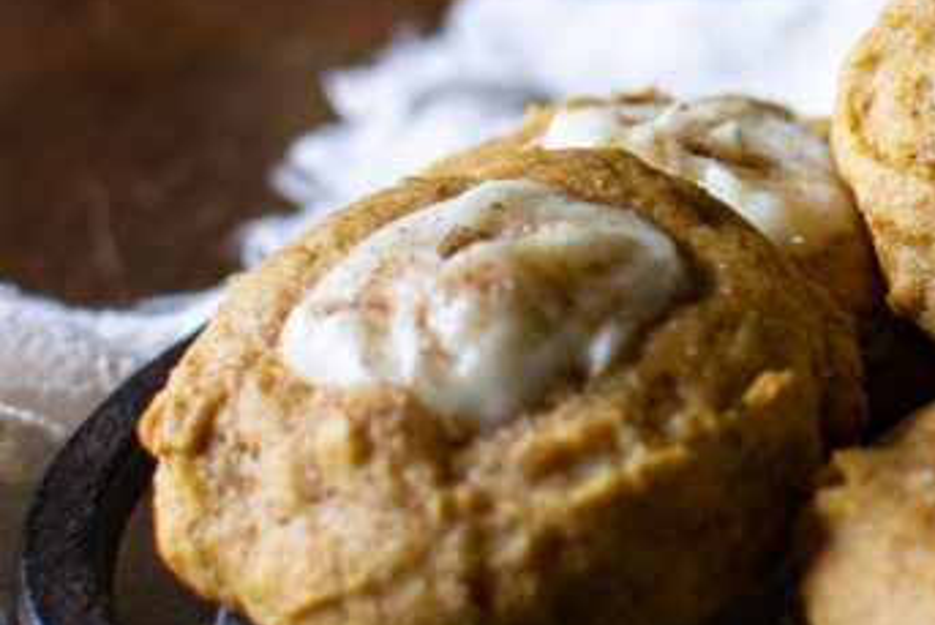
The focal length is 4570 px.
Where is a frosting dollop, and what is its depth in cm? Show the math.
Pixel: (483, 301)
Edges: (282, 339), (685, 263)
Span in the image = sqrt((685 - 282)^2 + (339 - 263)^2) = 410 px
Actual span ≈ 3.9 cm
Depth = focal length * actual span / span in the image = 4570 * 3.9 / 410 = 43.5 cm
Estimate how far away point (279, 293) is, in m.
0.44
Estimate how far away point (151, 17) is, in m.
0.69
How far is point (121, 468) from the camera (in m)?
0.45
